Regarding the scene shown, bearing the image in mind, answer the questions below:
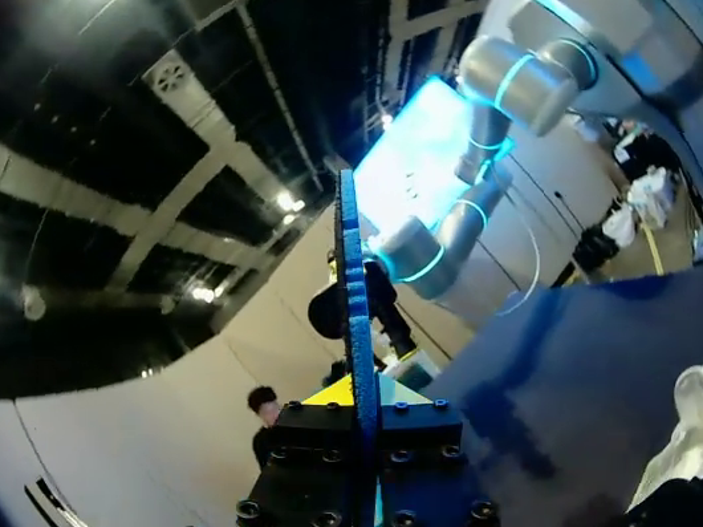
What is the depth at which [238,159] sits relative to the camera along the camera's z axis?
394.6cm

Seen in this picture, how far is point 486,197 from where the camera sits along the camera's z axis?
1.804 feet

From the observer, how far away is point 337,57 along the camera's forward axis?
350.2 centimetres

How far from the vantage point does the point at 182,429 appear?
1653 millimetres

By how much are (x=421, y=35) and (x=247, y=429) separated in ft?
20.860

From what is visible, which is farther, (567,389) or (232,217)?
(232,217)

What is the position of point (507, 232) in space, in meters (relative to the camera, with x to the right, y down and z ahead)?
(1.233, -0.248, 1.978)

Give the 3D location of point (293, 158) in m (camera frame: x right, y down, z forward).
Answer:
(-1.043, -1.853, 4.676)

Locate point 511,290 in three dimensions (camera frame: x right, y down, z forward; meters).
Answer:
(1.281, 0.213, 1.992)

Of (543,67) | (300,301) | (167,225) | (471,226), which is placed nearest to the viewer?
(543,67)

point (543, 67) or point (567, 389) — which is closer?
point (543, 67)

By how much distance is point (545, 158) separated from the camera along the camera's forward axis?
76.13 inches

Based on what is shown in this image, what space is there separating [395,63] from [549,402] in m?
5.470

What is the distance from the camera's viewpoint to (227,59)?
258.1cm

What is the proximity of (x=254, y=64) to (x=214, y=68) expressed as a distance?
1.838 feet

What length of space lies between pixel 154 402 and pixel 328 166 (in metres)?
4.925

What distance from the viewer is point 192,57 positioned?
2269 mm

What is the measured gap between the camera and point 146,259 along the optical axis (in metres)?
3.851

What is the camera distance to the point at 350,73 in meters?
3.886

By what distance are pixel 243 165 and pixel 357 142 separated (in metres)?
2.389

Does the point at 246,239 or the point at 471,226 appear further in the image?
the point at 246,239

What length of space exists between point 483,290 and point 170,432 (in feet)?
8.949

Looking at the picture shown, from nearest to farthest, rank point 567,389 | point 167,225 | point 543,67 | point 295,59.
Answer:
point 543,67 → point 567,389 → point 295,59 → point 167,225
